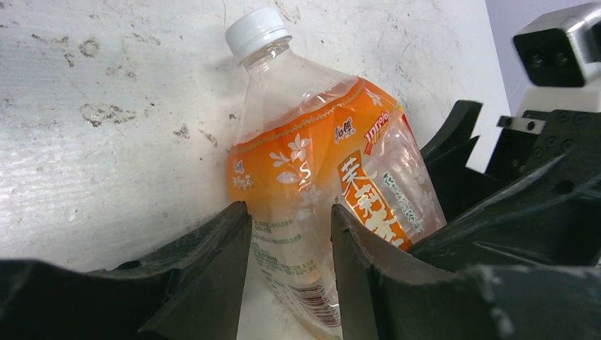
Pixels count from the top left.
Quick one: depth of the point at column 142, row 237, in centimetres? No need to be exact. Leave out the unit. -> 14
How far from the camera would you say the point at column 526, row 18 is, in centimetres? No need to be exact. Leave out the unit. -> 55
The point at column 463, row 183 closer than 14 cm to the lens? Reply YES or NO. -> NO
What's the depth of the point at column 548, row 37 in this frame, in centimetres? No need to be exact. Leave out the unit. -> 18
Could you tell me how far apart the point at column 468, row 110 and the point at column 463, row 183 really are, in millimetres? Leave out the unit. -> 56
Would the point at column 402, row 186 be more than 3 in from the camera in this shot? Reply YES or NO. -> YES
